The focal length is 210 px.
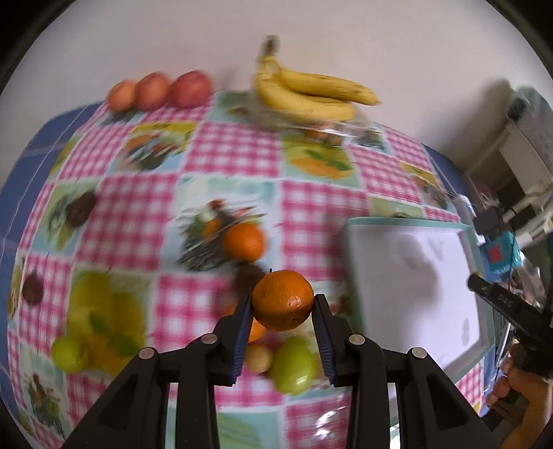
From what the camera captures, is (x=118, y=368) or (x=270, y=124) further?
(x=270, y=124)

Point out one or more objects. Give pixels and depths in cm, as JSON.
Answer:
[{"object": "checked worktop", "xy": [228, 152], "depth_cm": 26.2}, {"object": "round orange fruit", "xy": [282, 299], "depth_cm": 9.9}]

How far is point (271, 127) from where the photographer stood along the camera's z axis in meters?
0.290

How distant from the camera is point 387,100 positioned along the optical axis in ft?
1.173

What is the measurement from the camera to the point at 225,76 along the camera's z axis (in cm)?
32.6

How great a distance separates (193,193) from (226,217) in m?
0.052

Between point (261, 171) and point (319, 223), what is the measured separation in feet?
0.325

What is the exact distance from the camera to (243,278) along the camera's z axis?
17.4 centimetres

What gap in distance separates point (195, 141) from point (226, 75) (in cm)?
20.8

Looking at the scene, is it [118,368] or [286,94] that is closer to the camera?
[118,368]

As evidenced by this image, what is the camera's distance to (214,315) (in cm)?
18.2

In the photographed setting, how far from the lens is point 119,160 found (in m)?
0.224

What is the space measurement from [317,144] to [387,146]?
184 mm

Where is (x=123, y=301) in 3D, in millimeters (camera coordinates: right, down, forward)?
(-157, 59, 164)

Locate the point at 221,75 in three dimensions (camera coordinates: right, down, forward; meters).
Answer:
(-0.121, -0.343, 0.322)

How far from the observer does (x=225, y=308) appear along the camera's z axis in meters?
0.188

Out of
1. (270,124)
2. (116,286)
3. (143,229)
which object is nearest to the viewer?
(116,286)

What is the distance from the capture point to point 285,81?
0.252 m
